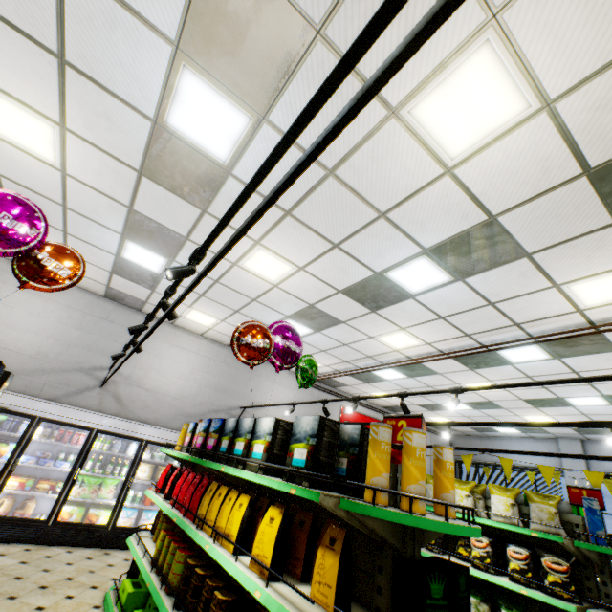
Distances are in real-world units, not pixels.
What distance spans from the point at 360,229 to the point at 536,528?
4390 millimetres

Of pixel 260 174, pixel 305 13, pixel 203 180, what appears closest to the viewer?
pixel 260 174

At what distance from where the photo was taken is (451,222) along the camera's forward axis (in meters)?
3.76

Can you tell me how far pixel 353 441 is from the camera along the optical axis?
7.44 ft

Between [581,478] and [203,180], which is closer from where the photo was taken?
[203,180]

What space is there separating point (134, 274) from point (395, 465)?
644cm

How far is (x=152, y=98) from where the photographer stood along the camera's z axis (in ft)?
10.2

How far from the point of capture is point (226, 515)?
8.96 feet

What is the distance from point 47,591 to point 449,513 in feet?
17.8

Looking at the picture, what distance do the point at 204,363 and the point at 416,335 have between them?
6.04 m

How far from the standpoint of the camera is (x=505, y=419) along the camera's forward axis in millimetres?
10961

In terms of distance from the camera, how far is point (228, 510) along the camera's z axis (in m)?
2.75

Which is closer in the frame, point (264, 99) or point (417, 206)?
point (264, 99)

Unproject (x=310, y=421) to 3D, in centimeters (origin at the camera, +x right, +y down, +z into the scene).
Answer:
(3, 87, 232)

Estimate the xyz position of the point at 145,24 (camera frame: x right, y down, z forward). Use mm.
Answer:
(-1343, -2362, 2566)

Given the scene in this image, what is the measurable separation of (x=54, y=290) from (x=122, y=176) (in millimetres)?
1900

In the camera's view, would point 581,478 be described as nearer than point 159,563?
No

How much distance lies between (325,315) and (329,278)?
139 cm

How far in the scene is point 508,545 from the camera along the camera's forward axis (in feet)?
12.7

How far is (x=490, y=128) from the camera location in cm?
276

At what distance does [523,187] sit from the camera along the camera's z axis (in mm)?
3197

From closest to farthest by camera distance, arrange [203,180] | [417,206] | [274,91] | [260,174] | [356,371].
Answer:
[260,174]
[274,91]
[417,206]
[203,180]
[356,371]

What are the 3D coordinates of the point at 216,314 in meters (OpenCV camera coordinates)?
(-2.22, 0.20, 7.61)
